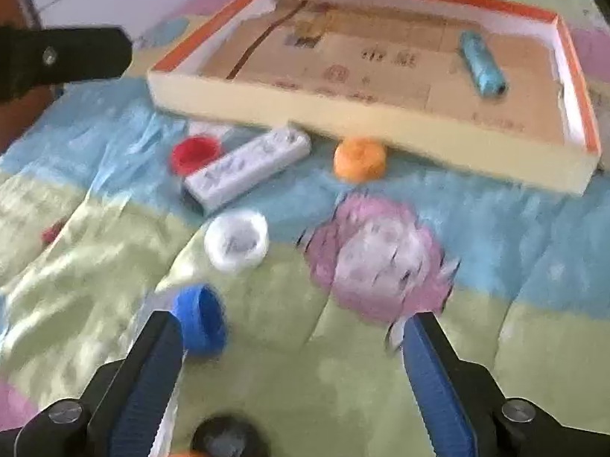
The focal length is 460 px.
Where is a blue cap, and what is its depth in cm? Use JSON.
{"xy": [194, 307], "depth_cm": 17.9}
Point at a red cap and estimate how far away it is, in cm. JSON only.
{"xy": [194, 152], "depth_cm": 27.6}
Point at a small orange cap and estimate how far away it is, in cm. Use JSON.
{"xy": [360, 159], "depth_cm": 25.6}
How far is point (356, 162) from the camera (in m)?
0.255
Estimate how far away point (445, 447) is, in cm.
7.8
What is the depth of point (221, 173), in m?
0.258
